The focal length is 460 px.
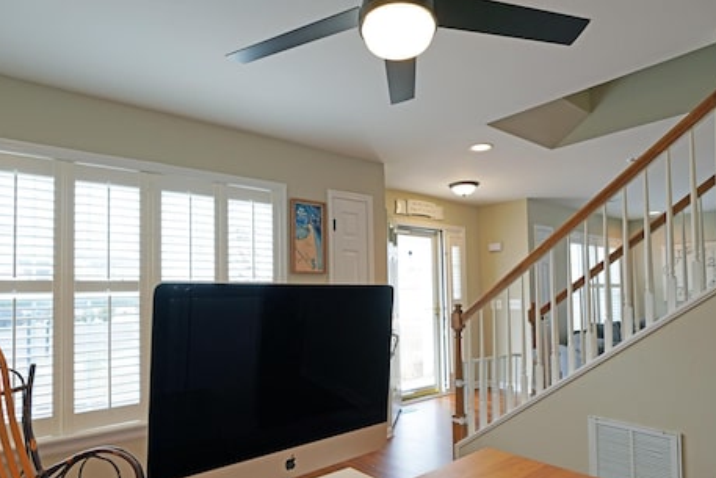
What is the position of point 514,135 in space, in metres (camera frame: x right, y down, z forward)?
(1.20, -0.78, 3.57)

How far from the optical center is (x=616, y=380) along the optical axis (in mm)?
2299

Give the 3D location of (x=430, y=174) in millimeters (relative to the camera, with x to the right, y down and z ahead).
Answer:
(715, -620, 4587)

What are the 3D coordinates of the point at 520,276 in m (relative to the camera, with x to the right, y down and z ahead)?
(1.01, 0.24, 2.81)

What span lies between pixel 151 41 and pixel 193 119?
3.13 feet

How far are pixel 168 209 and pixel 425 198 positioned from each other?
326 centimetres

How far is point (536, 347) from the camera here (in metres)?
2.65

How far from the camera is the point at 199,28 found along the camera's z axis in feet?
7.00

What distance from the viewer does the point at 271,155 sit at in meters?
3.53

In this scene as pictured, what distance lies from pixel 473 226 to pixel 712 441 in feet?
14.1

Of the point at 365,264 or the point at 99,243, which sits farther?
the point at 365,264

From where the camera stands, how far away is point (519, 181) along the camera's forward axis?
15.9 feet

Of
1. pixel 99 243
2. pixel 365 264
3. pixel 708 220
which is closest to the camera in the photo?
pixel 99 243

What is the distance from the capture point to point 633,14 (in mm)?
2061

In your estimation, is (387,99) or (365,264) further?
(365,264)

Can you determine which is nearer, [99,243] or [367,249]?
[99,243]

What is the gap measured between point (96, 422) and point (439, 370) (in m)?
3.95

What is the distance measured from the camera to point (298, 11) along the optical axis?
2032 millimetres

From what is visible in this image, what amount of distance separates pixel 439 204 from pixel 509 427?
132 inches

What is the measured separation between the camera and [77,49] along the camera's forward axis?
229cm

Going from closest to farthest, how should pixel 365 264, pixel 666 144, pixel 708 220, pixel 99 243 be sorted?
pixel 666 144
pixel 99 243
pixel 365 264
pixel 708 220

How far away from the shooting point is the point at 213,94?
280cm

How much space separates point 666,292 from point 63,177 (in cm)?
328
